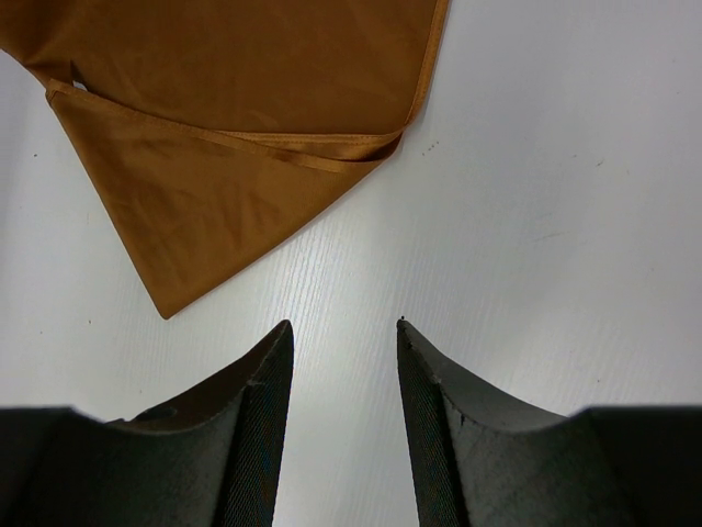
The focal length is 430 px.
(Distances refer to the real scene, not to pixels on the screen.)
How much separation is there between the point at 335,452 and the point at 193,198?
235 mm

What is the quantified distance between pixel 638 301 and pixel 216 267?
30.3cm

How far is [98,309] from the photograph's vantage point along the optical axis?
1.302ft

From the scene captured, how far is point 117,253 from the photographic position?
0.384 m

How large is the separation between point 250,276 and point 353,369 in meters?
0.110

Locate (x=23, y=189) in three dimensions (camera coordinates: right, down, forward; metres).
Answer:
(-0.316, -0.073, 0.412)

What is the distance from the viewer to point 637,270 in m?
0.264

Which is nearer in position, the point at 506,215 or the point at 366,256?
the point at 506,215

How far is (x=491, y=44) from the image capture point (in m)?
0.278

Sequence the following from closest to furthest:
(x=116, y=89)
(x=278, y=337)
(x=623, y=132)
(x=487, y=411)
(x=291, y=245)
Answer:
(x=487, y=411), (x=278, y=337), (x=623, y=132), (x=291, y=245), (x=116, y=89)

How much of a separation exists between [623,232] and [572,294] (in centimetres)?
4.9

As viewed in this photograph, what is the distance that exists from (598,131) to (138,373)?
412 mm

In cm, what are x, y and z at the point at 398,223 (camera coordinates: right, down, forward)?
(3.5, -2.9, 30.6)

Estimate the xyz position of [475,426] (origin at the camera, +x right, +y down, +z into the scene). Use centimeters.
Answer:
(1.9, 2.4, 6.4)

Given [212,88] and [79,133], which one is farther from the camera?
[79,133]

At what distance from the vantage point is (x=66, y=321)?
1.345 ft

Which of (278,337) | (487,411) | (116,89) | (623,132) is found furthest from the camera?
(116,89)

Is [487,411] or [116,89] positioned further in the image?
[116,89]

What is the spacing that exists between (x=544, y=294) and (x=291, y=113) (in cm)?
22.1

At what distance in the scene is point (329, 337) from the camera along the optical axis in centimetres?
33.0

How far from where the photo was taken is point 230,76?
33.3cm

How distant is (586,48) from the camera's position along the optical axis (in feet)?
0.860

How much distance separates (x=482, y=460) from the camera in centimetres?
6.1
